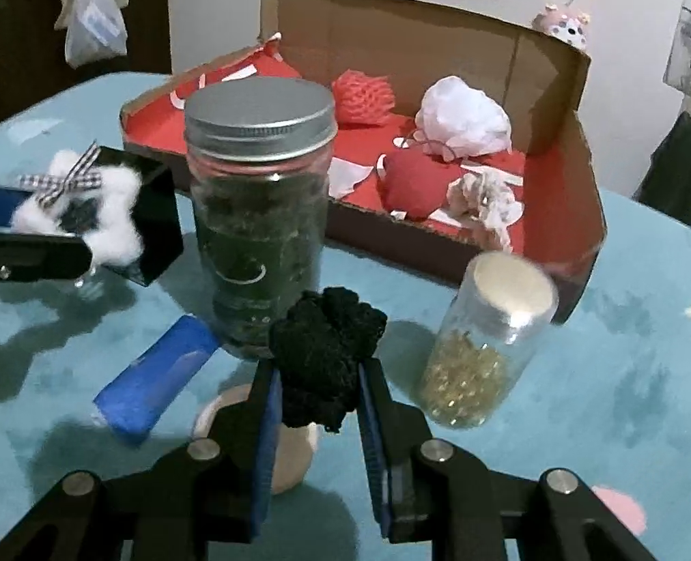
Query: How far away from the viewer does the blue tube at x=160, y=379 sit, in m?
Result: It's 0.176 meters away.
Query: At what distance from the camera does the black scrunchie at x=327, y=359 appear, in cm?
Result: It's 11.3 centimeters away.
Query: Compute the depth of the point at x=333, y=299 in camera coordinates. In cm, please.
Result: Depth: 12.6 centimeters.
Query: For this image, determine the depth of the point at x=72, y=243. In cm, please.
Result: It's 13.4 centimeters away.
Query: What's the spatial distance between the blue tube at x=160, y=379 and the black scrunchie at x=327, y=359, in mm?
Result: Approximately 105 millimeters.
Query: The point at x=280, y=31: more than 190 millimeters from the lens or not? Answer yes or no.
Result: Yes.
